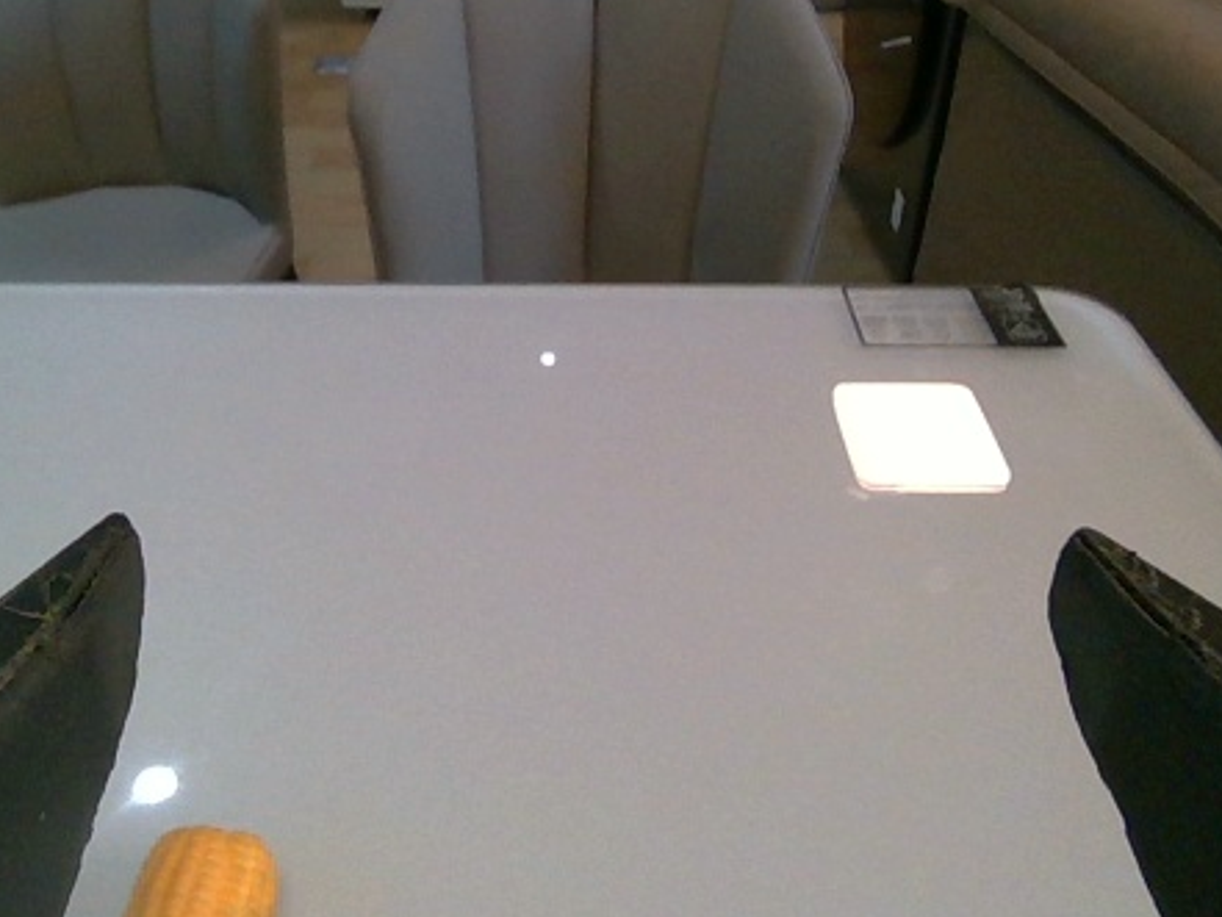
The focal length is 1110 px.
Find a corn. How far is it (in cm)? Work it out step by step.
Position in the image: (192, 901)
Opposite edges: (131, 896), (278, 896)
Size in the image = 278 - 131 = 147 px
Physical size: about 5.0 cm
Distance from the camera = focal length * physical size / size in the image = 1110 * 5.0 / 147 = 37.8 cm
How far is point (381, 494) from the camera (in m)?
0.642
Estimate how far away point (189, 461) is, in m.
0.672
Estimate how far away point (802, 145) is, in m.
0.972
